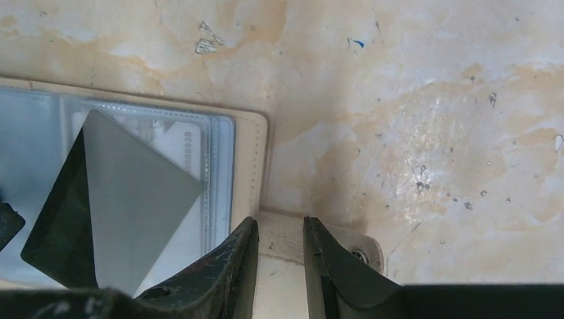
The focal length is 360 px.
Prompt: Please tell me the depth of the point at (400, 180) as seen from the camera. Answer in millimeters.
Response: 142 millimeters

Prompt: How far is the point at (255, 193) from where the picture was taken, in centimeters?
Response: 15.1 centimeters

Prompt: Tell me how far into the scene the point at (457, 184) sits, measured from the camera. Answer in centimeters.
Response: 13.9 centimeters

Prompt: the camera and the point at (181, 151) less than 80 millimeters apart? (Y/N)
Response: N

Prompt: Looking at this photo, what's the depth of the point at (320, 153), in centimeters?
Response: 14.4 centimeters

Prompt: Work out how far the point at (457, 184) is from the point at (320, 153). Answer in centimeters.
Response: 5.6 centimeters

